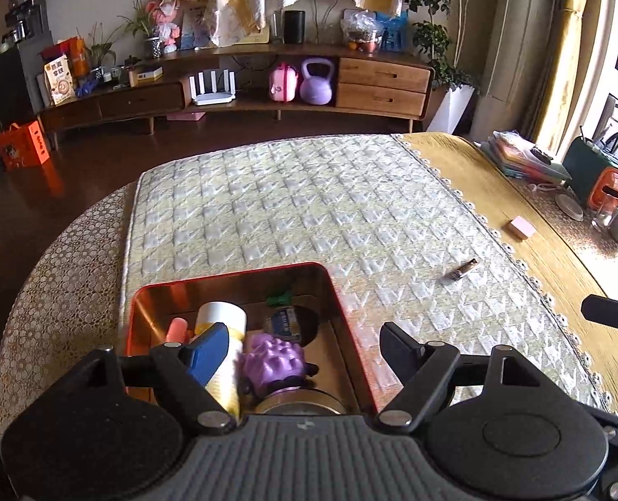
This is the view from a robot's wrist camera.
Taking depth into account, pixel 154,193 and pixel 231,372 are 330mm apart.
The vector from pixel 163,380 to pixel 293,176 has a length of 446mm.
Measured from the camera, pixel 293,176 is 489mm away.
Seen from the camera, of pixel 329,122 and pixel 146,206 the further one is pixel 329,122.
